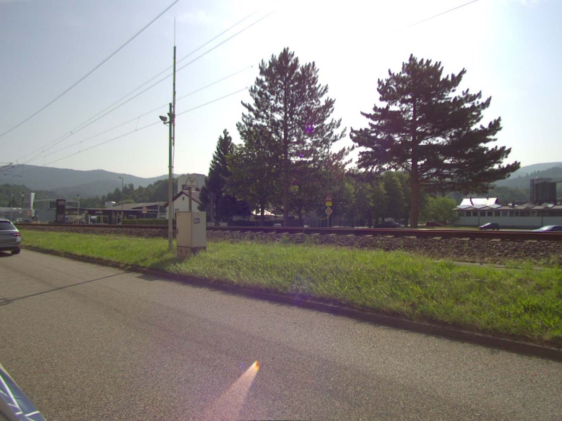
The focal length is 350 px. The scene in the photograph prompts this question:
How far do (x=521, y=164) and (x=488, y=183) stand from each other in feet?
11.8

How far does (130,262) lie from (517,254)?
953 cm

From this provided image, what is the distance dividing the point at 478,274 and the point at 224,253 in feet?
20.2

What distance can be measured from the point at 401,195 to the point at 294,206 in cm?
3348

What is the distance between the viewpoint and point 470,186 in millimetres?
23168

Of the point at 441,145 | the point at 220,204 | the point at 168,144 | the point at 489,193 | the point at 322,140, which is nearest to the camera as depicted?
the point at 168,144

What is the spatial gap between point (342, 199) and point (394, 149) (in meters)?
29.7

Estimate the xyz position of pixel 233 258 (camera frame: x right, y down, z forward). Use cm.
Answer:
(-117, 115, 862)

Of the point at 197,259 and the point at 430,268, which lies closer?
the point at 430,268

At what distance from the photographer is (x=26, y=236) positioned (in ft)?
40.8

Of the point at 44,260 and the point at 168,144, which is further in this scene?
the point at 44,260

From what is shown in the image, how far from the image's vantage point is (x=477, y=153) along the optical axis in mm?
20393

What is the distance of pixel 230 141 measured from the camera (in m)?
49.4

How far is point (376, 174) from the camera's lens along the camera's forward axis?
2643cm

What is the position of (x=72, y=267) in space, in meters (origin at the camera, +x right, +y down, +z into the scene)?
(-6.44, 1.70, 10.85)

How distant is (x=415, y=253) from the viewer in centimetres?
794

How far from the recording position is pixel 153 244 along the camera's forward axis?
1341 cm

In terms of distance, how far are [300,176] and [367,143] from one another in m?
8.82

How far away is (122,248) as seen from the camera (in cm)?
1236

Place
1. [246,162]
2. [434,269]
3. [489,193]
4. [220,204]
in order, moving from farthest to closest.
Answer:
[220,204]
[246,162]
[489,193]
[434,269]

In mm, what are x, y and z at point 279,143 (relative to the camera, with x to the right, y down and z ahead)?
(-126, -6176, 33241)

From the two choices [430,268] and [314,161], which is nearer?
[430,268]

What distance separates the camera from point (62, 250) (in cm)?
1389
